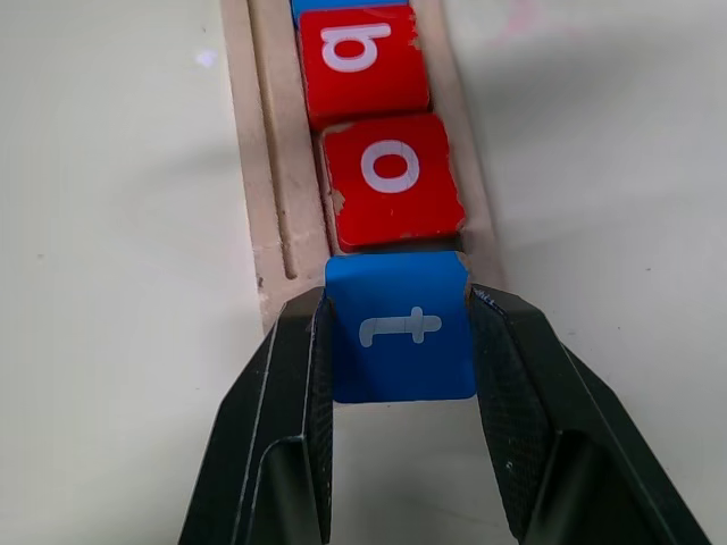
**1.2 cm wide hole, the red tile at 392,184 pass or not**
No.

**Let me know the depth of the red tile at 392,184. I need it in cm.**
11.3 cm.

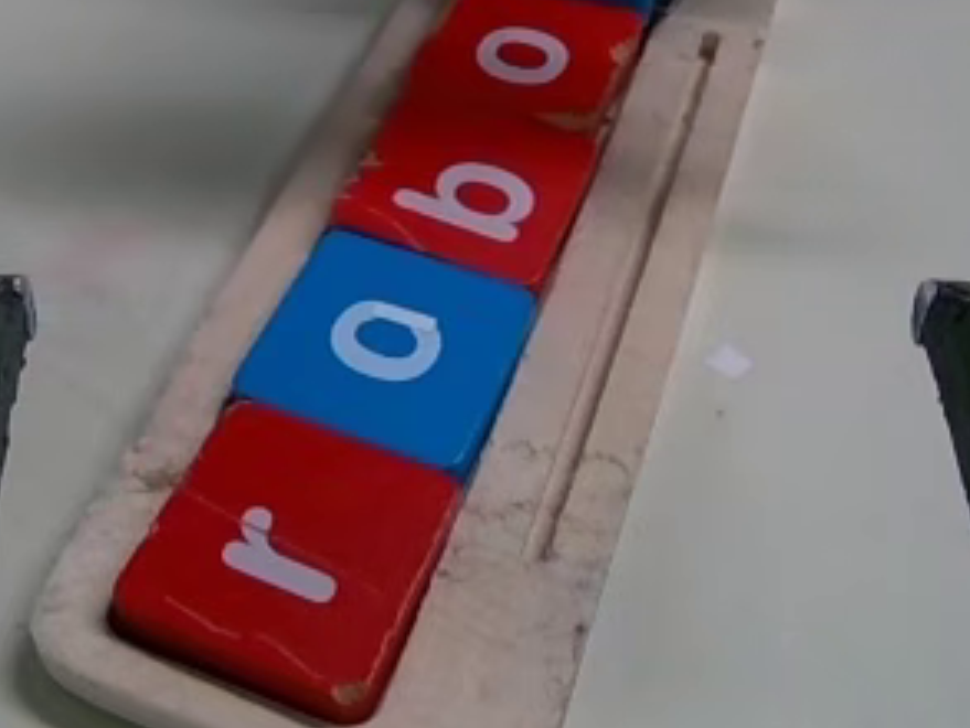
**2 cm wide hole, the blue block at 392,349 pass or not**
No.

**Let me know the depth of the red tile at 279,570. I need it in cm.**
14.9 cm.

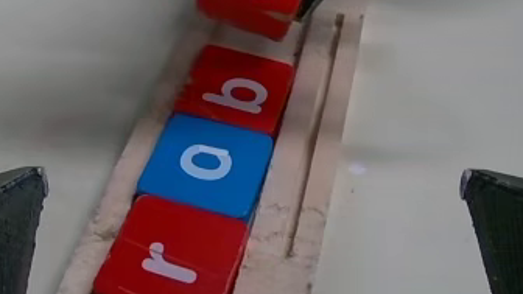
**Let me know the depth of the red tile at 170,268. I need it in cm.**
15.2 cm.

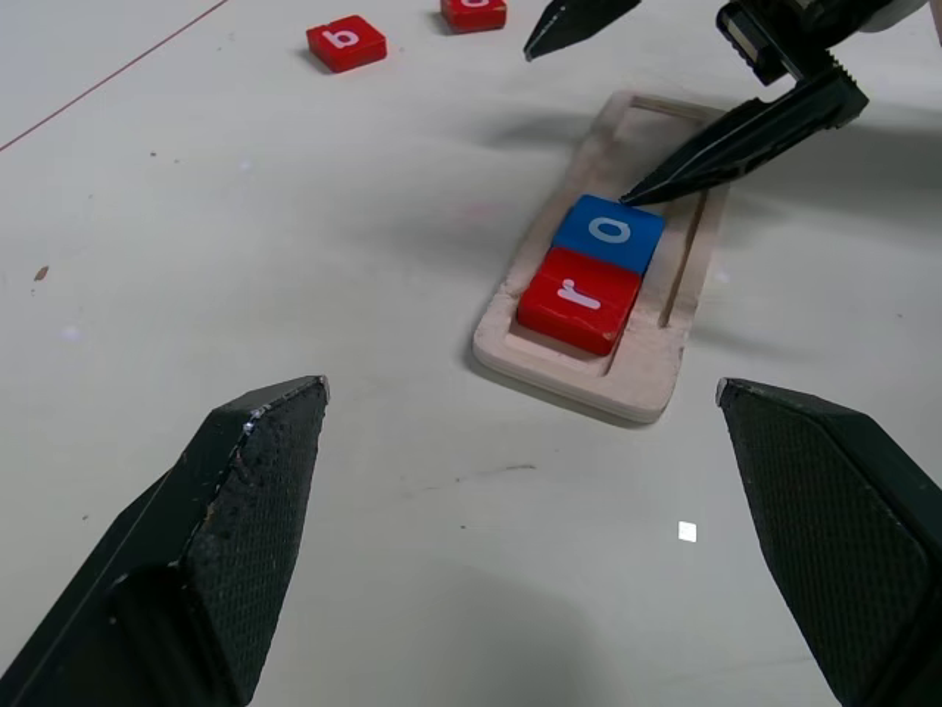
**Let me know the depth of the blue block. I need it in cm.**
20.1 cm.

